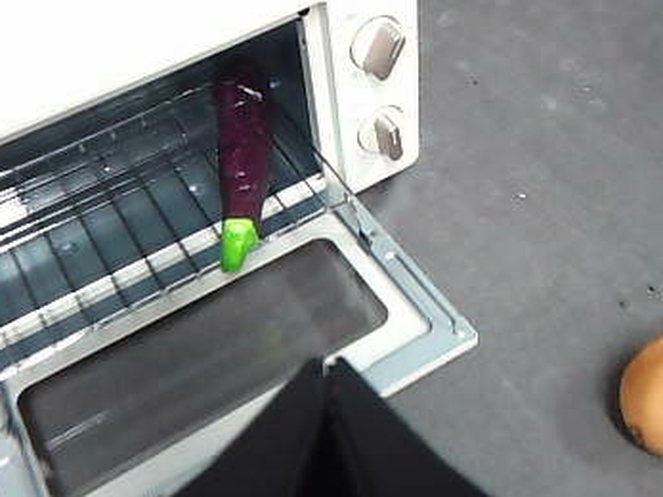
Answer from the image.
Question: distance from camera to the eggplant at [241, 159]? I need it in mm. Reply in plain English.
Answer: The distance from the camera to the eggplant at [241, 159] is 537 mm.

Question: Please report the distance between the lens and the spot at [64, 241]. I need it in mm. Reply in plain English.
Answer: Relative to the camera, the spot at [64, 241] sits at a depth of 609 mm.

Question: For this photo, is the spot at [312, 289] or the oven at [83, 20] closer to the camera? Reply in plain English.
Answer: Out of the spot at [312, 289] and the oven at [83, 20], closest to the camera is the oven at [83, 20].

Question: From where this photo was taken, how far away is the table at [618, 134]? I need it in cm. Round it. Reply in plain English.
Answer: The table at [618, 134] is at a depth of 68 cm.

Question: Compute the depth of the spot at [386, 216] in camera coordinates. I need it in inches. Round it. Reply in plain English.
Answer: The spot at [386, 216] sits 25 in from the camera.

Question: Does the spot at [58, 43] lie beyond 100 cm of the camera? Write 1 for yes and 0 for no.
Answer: 0

